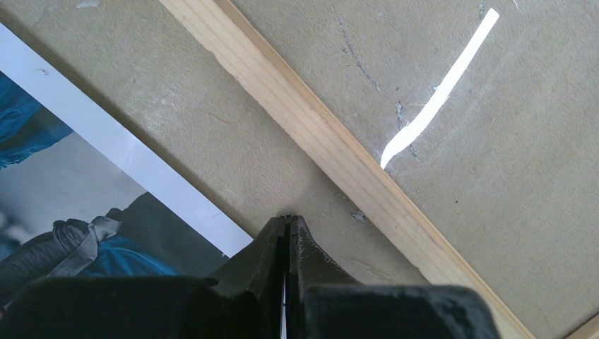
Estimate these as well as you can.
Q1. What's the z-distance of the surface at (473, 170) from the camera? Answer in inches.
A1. 5.9in

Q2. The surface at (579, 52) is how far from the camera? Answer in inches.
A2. 5.5in

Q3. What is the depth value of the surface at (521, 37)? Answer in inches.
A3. 5.4in

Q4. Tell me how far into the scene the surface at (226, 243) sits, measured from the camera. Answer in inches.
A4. 5.8in

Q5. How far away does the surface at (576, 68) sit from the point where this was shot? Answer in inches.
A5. 5.6in

